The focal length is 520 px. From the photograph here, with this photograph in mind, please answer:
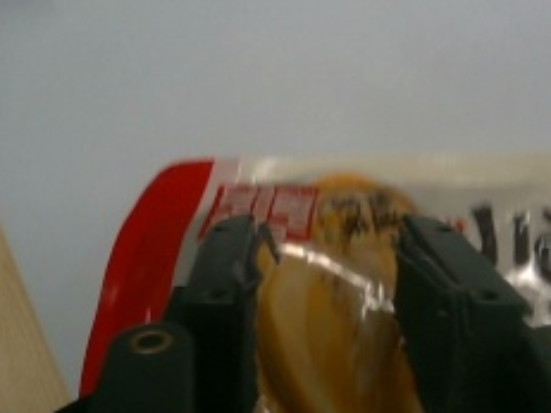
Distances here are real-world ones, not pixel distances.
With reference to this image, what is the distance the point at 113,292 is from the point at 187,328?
80 mm

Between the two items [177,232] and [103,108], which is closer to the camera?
[177,232]

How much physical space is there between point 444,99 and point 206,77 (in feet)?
0.270

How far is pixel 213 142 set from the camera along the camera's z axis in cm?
17.4

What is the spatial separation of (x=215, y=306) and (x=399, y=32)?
141mm

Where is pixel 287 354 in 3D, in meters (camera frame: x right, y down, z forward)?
(0.002, 0.027, 0.094)

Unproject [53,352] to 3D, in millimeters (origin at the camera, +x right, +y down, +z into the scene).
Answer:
(-64, 42, 149)

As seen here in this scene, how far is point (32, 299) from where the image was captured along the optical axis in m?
0.157

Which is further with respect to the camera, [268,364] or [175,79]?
[175,79]

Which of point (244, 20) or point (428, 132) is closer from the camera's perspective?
point (428, 132)

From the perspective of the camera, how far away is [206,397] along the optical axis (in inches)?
2.96

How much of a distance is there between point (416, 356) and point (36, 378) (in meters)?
0.113

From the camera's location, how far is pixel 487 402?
0.072 m

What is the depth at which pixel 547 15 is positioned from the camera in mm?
175

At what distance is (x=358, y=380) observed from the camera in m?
0.094

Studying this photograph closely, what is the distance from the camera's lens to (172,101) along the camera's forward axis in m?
0.184

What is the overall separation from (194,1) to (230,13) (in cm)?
1.7

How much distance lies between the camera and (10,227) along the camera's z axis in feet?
0.559

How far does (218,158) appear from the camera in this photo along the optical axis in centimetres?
17.0

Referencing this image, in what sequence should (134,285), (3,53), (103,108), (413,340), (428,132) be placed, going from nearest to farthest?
(413,340), (134,285), (428,132), (103,108), (3,53)

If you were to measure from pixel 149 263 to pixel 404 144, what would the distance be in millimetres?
85

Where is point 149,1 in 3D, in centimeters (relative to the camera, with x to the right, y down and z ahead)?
(-5.0, -8.2, 21.0)

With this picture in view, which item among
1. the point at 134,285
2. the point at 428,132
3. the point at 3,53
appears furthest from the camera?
the point at 3,53
